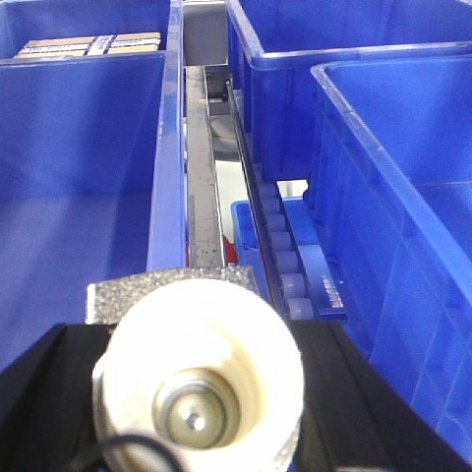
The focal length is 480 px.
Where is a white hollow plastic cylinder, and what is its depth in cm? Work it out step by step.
Location: (209, 326)
Endpoints: (93, 375), (303, 375)
Apparent size = 303 - 93 = 210 px
Actual size ≈ 3.6 cm
Depth = focal length * actual size / apparent size = 480 * 3.6 / 210 = 8.2 cm
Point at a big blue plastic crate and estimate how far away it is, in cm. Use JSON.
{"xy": [279, 38], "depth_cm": 97.0}
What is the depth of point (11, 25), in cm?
89.0
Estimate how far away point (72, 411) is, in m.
0.084
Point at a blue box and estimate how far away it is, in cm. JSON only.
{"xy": [34, 182], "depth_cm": 61.5}
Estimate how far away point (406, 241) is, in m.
0.306
